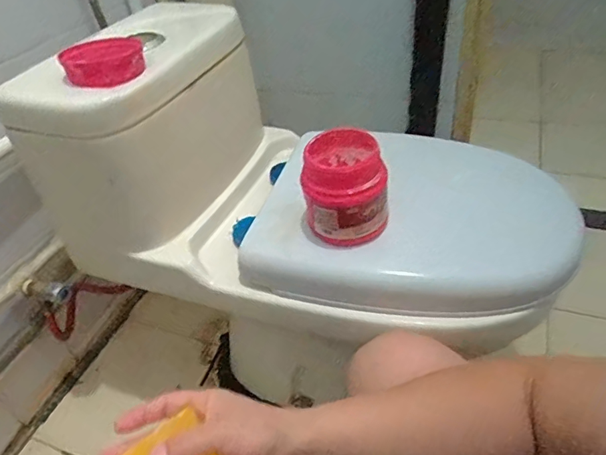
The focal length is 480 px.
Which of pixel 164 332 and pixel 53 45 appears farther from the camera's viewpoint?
pixel 164 332

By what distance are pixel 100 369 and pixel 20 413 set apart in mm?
159

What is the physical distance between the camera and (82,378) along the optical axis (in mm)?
1014

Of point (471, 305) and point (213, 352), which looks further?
point (213, 352)

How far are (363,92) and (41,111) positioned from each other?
948 millimetres

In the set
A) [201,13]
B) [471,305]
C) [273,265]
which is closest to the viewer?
[471,305]

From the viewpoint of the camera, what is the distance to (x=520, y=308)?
540mm

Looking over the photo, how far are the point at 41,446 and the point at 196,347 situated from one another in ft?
1.095

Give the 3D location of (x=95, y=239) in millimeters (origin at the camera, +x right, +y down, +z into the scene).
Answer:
(-280, 16, 651)

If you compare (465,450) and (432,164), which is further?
(432,164)

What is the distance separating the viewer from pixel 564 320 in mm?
1032

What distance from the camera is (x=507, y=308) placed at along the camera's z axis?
54.1 centimetres

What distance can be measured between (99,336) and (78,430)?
18.8cm

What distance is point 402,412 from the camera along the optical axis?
0.389 meters

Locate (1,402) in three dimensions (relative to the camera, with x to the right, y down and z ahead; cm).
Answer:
(-55.4, 32.1, 88.7)

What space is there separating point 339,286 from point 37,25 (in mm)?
759

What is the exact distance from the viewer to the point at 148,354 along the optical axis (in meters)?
1.040

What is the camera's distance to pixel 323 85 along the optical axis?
1376 millimetres

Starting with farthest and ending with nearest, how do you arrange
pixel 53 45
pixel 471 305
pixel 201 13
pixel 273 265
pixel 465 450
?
pixel 53 45 → pixel 201 13 → pixel 273 265 → pixel 471 305 → pixel 465 450

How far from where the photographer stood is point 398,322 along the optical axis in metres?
0.561

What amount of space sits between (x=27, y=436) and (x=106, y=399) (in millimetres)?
149

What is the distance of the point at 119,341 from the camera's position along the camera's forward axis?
1.045 m

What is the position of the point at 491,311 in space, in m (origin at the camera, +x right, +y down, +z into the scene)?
(0.210, 0.094, 0.540)
